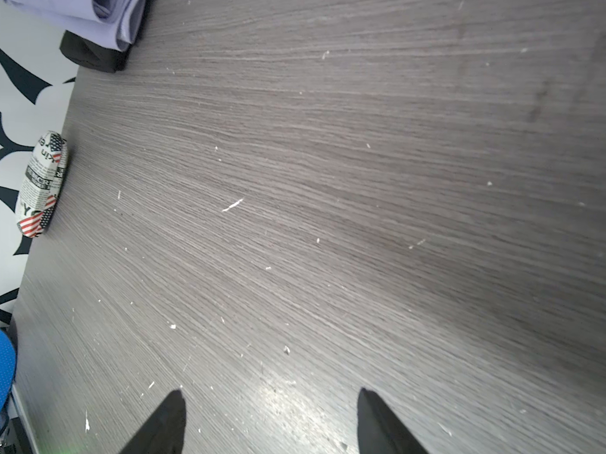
In gripper terms, how much left/right and up/down until the tool tip points at the cloth seen at x=96, y=7?
A) 19.1 cm left, 15.9 cm up
B) 19.1 cm right, 15.9 cm down
C) 19.1 cm right, 15.9 cm up
D) 19.1 cm left, 15.9 cm down
-> A
How much more must the gripper move forward for its fingers to be level with the cloth seen at x=96, y=7?
A) 33.8 cm
B) 123.5 cm
C) 64.6 cm
D) 236.3 cm
-> A
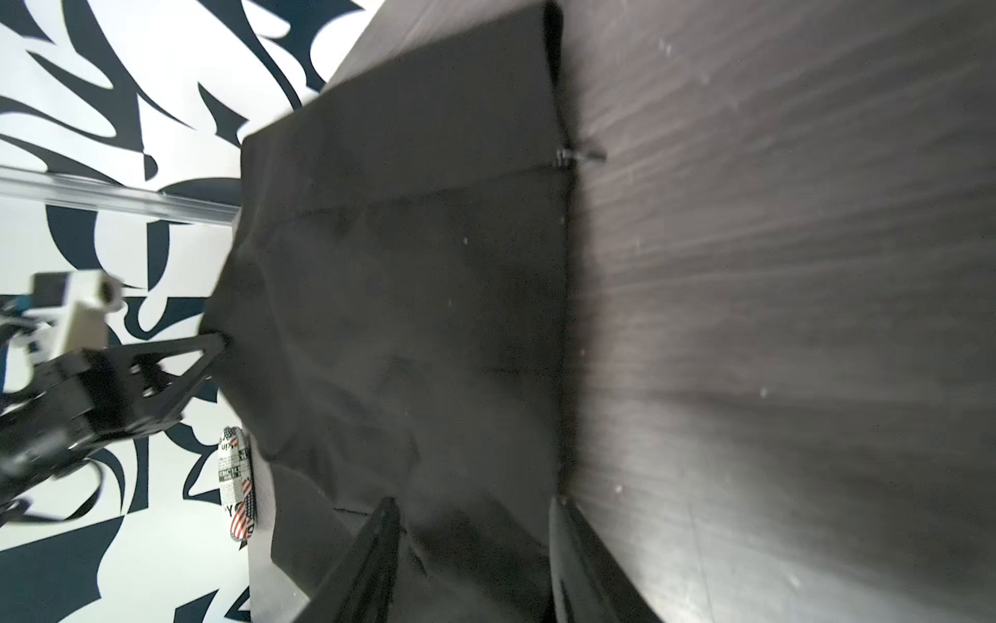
In gripper terms, how much left/right and up/down until the tool tip points at the cloth seen at x=389, y=299?
A) 4.2 cm right, 1.4 cm up
B) 4.2 cm left, 1.4 cm up
-> B
How much more must the gripper move forward for its fingers to be level with the cloth seen at x=389, y=299?
A) 10.0 cm
B) 20.5 cm
-> A
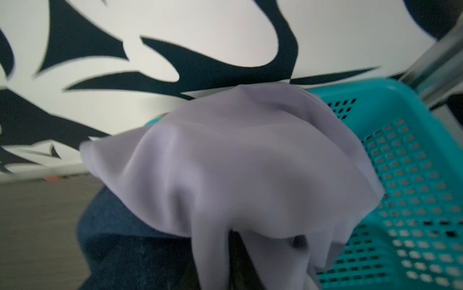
In gripper terms, how much left/right and up/down until the tool tip points at the teal basket seen at x=404, y=249?
A) 22.7 cm right, 10.7 cm down
B) 22.7 cm right, 10.7 cm up
C) 22.7 cm left, 10.7 cm down
D) 22.7 cm left, 10.7 cm up
-> A
How much more must the gripper move forward for its fingers to be level with the teal basket seen at x=404, y=249?
A) 4.1 cm
B) 9.1 cm
C) 6.1 cm
-> C
